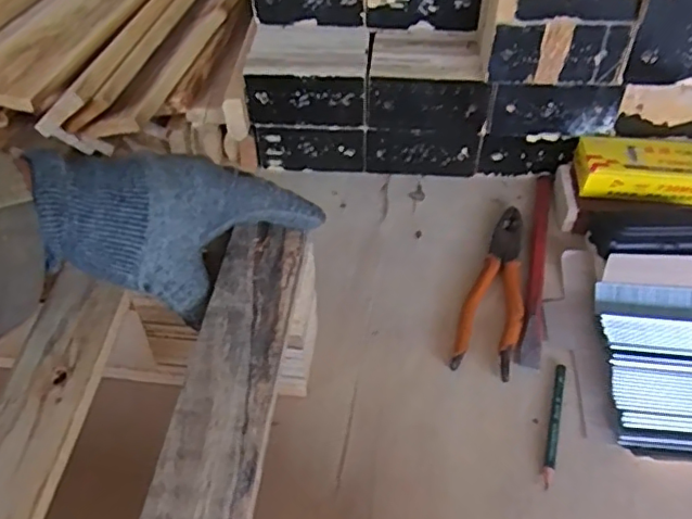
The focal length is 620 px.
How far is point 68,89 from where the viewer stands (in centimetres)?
60.7

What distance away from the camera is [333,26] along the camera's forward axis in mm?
663

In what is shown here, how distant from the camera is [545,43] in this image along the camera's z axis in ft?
1.79

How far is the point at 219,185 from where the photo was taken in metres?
0.37

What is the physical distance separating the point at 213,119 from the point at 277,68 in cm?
10.2

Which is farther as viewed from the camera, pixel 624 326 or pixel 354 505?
pixel 624 326

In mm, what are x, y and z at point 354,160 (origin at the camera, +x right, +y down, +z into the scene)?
(9, -108, 667)

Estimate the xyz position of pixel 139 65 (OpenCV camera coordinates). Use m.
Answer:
(-0.215, -0.202, 0.641)

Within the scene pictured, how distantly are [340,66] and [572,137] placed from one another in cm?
24.2

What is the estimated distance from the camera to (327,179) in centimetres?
67.6

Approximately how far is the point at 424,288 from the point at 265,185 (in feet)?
0.72

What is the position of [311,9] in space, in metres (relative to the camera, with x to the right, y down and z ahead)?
(-0.036, -0.265, 0.653)

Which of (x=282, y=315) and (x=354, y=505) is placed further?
(x=354, y=505)

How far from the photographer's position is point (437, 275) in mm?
573

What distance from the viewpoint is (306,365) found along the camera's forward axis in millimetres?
475

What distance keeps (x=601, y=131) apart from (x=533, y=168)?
0.249 feet

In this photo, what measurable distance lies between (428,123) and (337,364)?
0.885ft

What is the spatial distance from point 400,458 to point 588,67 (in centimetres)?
38.3

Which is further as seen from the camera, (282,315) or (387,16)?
(387,16)

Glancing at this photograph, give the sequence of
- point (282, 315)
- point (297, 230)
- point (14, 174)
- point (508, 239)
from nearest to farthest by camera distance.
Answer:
point (14, 174), point (282, 315), point (297, 230), point (508, 239)

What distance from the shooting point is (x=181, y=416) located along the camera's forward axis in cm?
32.6

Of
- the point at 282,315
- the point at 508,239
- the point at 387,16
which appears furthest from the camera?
the point at 387,16

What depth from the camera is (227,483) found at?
11.86 inches
